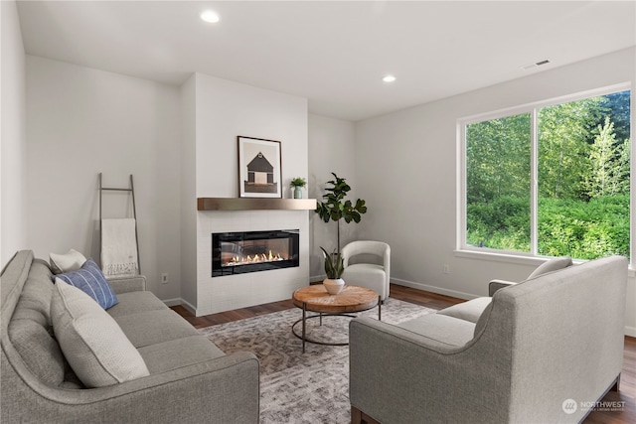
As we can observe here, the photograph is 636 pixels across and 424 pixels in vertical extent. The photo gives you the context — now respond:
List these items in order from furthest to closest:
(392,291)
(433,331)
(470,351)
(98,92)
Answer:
1. (392,291)
2. (98,92)
3. (433,331)
4. (470,351)

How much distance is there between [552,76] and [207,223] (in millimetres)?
4077

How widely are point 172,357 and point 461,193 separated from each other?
4.04 meters

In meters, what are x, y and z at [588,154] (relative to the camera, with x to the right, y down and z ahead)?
(2.81, -0.60, 3.56)

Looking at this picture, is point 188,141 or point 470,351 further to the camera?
point 188,141

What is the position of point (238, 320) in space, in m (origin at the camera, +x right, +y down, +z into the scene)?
(-0.84, 1.15, 3.65)

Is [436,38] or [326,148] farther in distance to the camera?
[326,148]

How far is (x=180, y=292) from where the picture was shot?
423cm

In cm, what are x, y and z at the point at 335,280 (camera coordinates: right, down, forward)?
(16, 61, 307)

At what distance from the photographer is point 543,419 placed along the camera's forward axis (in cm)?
143

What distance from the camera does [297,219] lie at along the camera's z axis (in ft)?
15.3

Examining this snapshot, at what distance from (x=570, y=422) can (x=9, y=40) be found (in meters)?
3.90

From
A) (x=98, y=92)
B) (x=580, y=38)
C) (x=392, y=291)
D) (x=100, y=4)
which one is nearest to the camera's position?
(x=100, y=4)

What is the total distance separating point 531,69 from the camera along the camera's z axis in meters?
3.66

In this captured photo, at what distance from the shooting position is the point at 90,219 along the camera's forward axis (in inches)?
145

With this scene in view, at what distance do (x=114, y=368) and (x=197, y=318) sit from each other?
267 centimetres

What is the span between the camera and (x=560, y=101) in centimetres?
371

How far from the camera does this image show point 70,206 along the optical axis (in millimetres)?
3574

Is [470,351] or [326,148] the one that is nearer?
[470,351]

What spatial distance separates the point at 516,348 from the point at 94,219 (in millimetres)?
4001

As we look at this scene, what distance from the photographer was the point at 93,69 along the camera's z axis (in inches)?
145

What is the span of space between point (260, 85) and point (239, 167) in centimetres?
104

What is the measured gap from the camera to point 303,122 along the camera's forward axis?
4.68 metres
